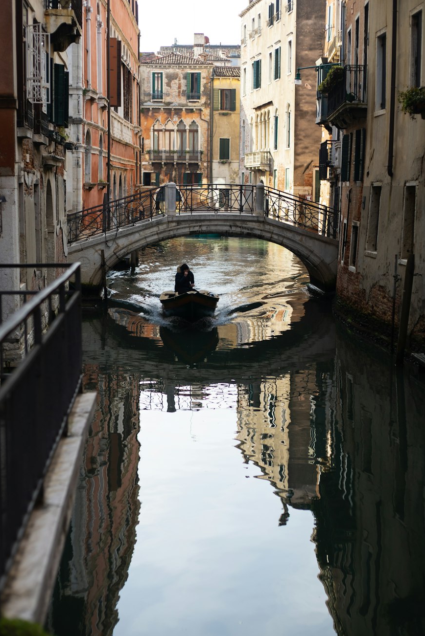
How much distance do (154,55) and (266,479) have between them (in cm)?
4229

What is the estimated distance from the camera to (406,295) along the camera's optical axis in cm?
1320

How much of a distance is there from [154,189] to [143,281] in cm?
508

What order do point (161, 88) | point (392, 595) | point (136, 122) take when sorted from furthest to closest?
point (161, 88) > point (136, 122) > point (392, 595)

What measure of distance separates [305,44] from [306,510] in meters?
31.4

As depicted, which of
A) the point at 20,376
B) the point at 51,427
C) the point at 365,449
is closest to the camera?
the point at 20,376

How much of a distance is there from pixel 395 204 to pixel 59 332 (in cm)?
1183

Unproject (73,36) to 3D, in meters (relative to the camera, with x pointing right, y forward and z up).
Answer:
(-2.41, 16.28, 4.88)

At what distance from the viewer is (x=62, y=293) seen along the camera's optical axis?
4.29m

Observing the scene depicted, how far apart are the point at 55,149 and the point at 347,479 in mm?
9206

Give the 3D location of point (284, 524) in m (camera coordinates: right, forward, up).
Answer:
(0.62, 8.05, -1.78)

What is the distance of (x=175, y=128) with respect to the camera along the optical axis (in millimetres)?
47951

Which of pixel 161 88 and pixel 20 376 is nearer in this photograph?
pixel 20 376

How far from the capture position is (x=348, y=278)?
18.9 meters

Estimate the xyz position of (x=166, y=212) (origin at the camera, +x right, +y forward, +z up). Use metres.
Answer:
(-1.08, 21.86, 2.46)

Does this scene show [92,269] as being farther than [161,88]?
No

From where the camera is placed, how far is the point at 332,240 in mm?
21666

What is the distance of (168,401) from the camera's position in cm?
1283

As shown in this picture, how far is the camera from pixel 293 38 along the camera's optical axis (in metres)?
37.5

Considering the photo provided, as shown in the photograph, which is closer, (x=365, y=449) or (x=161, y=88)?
(x=365, y=449)

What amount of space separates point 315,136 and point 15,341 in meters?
32.8

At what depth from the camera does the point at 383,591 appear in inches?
267

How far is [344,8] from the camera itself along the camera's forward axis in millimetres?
21811
